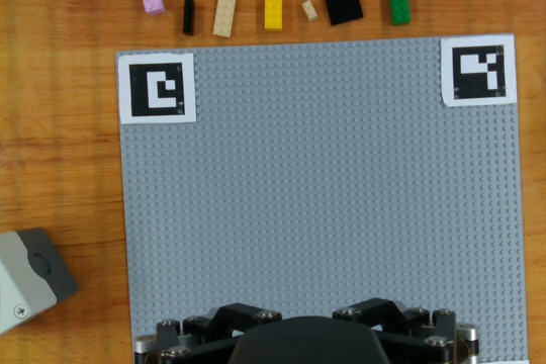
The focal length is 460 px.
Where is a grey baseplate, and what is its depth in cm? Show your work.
Location: (323, 200)
Edges: (126, 214), (520, 196)
Apparent span = √((520 − 126)² + (214 − 196)²) = 394 px
Actual span ≈ 38.1 cm
Depth = focal length × actual span / apparent span = 460 × 38.1 / 394 = 44.5 cm
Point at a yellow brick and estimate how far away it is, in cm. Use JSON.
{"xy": [271, 24], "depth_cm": 43.2}
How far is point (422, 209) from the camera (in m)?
0.44
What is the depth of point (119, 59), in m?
0.44
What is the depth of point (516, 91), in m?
0.44
